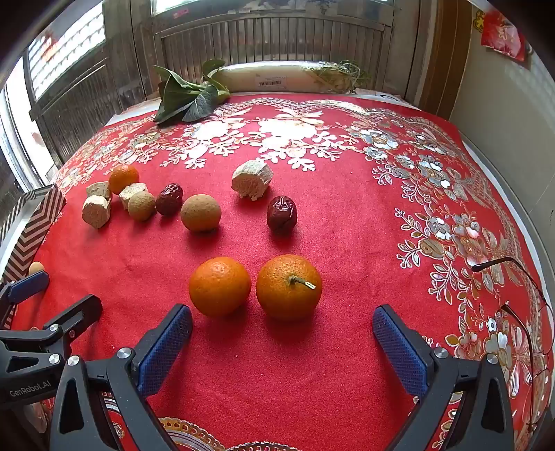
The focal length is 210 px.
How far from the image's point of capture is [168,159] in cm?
20.6

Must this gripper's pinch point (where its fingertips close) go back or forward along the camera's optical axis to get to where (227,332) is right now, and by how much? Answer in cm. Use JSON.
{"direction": "back", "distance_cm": 2.2}

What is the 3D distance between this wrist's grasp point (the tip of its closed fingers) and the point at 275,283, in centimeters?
4.1

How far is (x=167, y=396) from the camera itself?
0.082 metres

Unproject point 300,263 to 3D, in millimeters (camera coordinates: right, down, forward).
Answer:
(10, 8, 100)

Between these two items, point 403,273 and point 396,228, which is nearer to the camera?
point 403,273

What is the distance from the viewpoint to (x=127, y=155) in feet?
0.746

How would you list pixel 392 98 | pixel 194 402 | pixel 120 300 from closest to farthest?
pixel 194 402 < pixel 120 300 < pixel 392 98

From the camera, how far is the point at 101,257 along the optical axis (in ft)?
0.438

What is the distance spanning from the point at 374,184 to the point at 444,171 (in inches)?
4.98

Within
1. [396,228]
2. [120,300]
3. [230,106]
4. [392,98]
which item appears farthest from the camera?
[392,98]

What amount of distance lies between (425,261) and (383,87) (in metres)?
0.566

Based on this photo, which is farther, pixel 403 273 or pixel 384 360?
pixel 403 273

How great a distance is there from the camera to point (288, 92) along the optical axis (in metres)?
0.332

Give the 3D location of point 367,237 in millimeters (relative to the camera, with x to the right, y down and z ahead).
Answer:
(62, -6, 141)

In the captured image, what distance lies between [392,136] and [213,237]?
0.260 meters

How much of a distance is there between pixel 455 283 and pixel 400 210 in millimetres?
75

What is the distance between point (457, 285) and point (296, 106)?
12.40 inches

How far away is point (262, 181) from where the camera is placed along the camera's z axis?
0.494ft

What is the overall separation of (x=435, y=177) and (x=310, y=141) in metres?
0.151

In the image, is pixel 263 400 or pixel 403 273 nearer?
pixel 263 400

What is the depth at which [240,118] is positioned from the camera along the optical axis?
0.255 metres

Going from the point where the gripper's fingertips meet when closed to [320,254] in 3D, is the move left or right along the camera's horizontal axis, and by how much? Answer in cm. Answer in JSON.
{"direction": "right", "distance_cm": 2.5}

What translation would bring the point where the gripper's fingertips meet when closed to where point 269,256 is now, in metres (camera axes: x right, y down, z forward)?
(-0.007, -0.030, 0.005)

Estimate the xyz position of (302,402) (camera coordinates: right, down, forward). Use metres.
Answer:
(0.011, 0.077, 0.085)

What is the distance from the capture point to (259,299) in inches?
3.95

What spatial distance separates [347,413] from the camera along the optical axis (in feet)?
0.260
